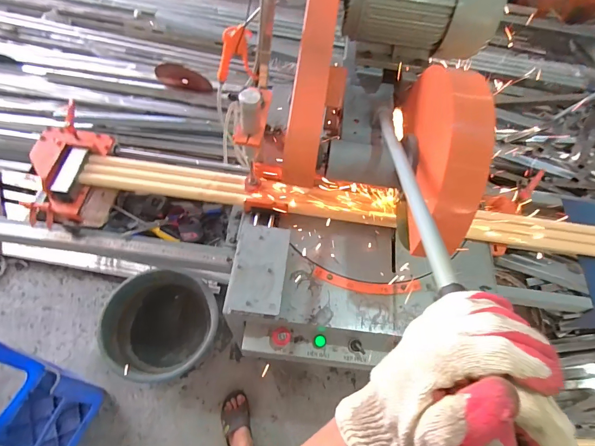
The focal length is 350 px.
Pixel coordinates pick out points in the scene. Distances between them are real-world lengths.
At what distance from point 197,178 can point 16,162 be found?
164.5cm

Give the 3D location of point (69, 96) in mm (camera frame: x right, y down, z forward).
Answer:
(-1156, -642, 1823)

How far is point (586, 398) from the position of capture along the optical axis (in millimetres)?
1357

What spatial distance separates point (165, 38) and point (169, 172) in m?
1.566

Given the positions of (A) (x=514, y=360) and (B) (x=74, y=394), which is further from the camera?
(B) (x=74, y=394)

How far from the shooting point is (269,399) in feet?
4.328

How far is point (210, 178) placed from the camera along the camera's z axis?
875mm

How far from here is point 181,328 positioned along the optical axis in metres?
1.437

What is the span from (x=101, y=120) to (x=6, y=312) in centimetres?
97.5

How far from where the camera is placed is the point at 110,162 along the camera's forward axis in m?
0.909

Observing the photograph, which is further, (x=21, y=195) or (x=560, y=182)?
(x=21, y=195)

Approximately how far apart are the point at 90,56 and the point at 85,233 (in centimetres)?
168.4

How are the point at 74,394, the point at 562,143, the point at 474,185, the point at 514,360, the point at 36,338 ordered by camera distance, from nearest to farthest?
the point at 514,360
the point at 474,185
the point at 74,394
the point at 36,338
the point at 562,143

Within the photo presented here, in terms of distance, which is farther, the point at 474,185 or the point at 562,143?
the point at 562,143

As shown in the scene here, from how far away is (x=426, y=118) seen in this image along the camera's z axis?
659mm

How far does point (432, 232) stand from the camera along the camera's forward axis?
0.384 metres

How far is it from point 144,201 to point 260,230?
1.234 ft

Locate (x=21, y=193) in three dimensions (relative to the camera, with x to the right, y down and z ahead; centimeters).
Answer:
(-138.8, -14.6, 180.8)

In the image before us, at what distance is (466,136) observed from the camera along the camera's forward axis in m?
0.535

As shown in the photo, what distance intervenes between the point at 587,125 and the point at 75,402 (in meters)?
2.607

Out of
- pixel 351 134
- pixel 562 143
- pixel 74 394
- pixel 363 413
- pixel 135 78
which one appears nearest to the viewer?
pixel 363 413

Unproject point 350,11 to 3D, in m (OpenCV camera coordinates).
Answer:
(0.113, -0.454, 0.759)

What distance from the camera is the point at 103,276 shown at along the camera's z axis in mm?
1529
